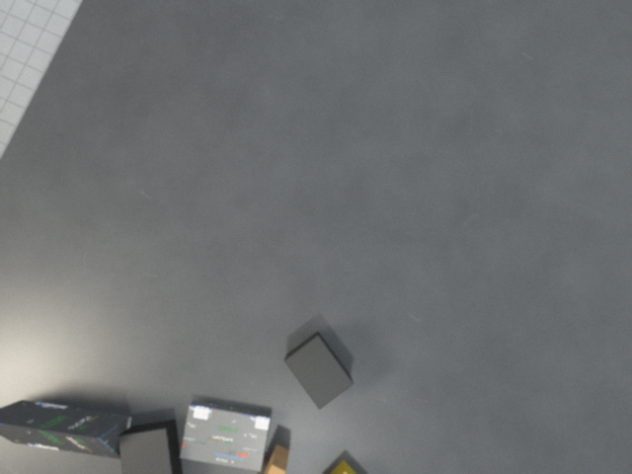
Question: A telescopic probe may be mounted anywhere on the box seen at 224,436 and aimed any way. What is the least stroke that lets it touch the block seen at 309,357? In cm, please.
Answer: About 5.7 centimeters

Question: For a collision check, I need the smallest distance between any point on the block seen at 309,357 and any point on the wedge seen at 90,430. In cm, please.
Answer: About 20.5 centimeters

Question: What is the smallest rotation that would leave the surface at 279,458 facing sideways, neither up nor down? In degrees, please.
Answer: About 0°

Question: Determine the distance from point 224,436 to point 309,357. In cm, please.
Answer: About 14.5 centimeters

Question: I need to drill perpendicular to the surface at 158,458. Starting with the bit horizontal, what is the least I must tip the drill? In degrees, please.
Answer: About 90°

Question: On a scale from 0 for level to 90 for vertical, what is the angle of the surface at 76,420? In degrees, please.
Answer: About 90°

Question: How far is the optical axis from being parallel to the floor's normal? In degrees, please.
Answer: About 5°

